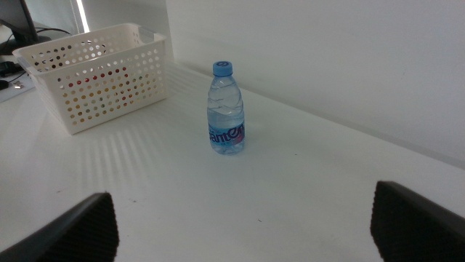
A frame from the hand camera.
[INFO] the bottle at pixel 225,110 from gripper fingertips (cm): 43.0
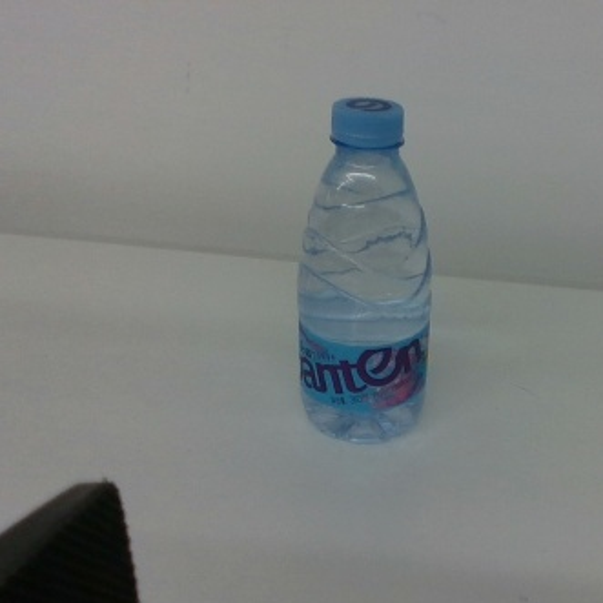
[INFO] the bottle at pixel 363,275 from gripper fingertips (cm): 24.8
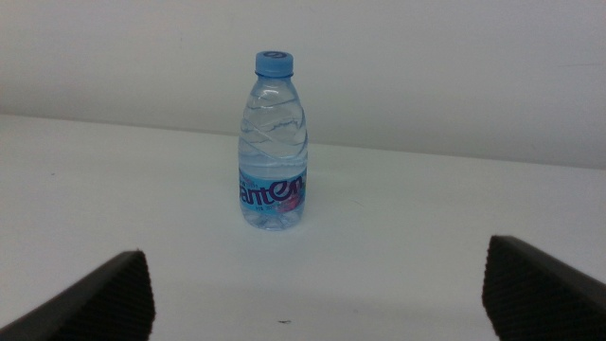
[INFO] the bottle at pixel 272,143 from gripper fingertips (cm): 24.7
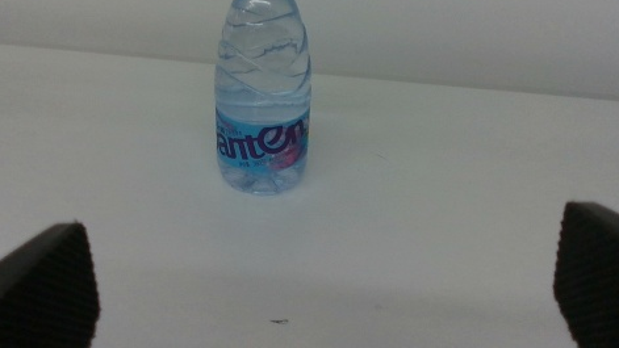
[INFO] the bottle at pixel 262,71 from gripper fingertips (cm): 24.7
